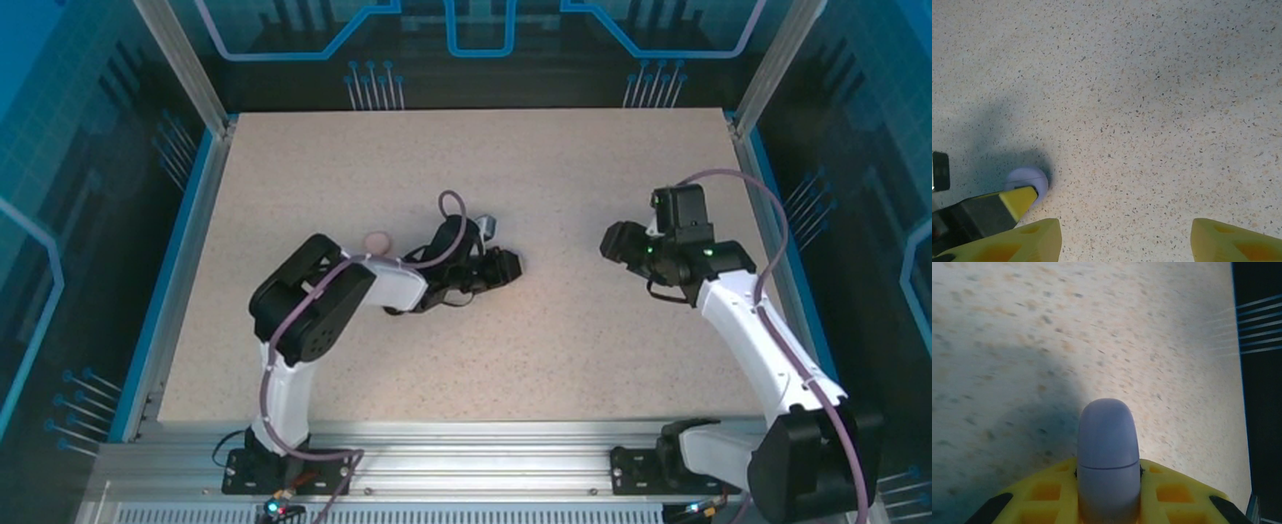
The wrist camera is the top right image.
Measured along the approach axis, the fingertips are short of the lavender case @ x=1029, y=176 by 0.162 m.
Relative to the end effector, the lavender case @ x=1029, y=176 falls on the left.
